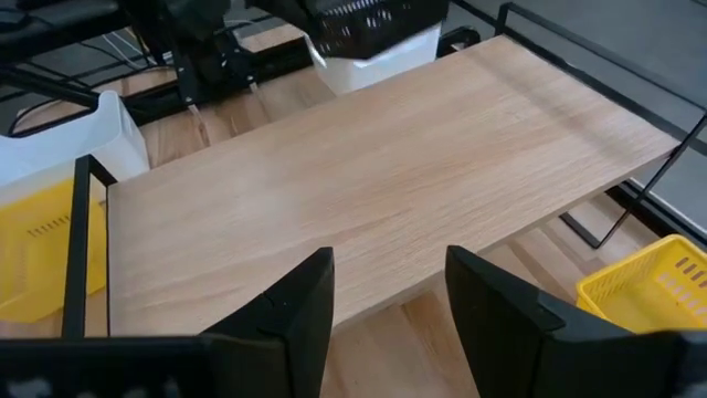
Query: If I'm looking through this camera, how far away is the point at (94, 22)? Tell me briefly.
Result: That's 0.847 m.
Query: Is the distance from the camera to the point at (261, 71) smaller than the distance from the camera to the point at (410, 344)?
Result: No.
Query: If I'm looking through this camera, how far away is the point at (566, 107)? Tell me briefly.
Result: It's 0.298 m away.
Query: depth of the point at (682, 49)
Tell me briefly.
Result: Roughly 1.866 m from the viewpoint.
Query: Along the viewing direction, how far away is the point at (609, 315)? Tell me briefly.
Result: The depth is 0.331 m.
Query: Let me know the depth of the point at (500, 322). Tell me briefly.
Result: Approximately 0.073 m.
